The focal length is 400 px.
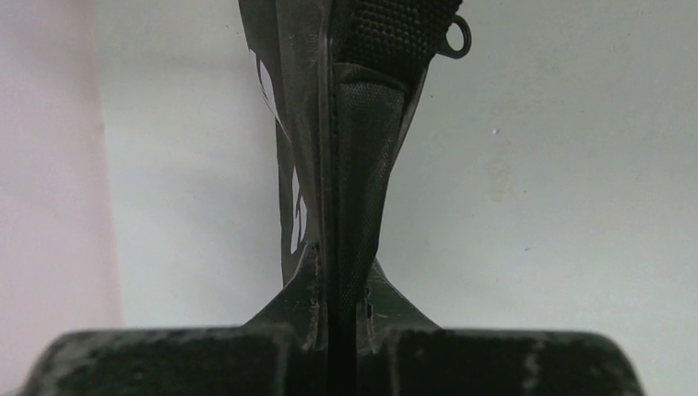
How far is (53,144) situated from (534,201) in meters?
0.58

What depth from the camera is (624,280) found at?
19.2 centimetres

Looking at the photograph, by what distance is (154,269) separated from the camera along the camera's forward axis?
1.713 ft

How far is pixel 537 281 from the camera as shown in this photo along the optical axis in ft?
0.72

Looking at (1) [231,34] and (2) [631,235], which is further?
(1) [231,34]

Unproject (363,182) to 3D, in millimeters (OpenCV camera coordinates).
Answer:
(3, -4, 93)

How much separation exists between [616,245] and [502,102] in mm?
92

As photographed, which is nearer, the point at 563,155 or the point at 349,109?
the point at 349,109

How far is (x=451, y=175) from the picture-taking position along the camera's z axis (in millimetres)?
240

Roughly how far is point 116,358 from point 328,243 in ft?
0.21

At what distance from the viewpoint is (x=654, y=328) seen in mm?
188

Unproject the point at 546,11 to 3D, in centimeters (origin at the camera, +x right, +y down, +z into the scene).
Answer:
(9.7, -9.2, 19.4)

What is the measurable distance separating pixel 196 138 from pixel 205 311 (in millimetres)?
199

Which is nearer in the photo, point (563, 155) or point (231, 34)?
point (563, 155)

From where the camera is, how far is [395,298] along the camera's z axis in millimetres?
93

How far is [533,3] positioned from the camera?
19.7cm

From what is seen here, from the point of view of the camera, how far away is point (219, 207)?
1.317 feet
